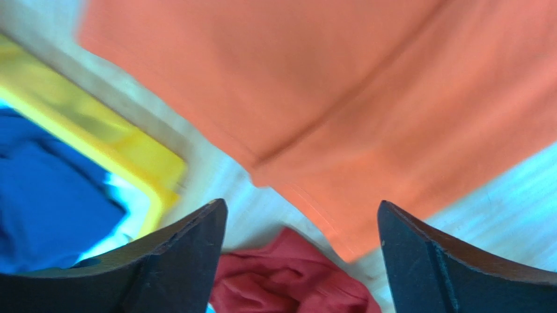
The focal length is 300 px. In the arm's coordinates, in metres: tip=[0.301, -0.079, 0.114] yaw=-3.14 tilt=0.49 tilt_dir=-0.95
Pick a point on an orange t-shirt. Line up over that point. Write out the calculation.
Orange t-shirt: at (373, 101)
Going straight down, the gripper lands at: (342, 137)
Error right in the picture: about 0.020 m
Error up in the picture: about 0.030 m
Picture right, in the arm's axes = (cos(yaw), sin(yaw)) = (cos(-3.14), sin(-3.14)) = (-1.000, -0.002)
Picture up, in the arm's axes = (-sin(yaw), cos(yaw)) = (0.002, -1.000)
Move = error right * picture right + error up * picture up = 0.020 * (-1.000, -0.002) + 0.030 * (0.002, -1.000) = (-0.020, -0.030) m
Target = tip + move = (0.301, -0.079) + (-0.020, -0.030) = (0.281, -0.109) m
Distance to move = sqrt((-0.020)^2 + (-0.030)^2) = 0.036 m
Lined up to begin with (within 0.02 m)? 0.036 >= 0.02, so no
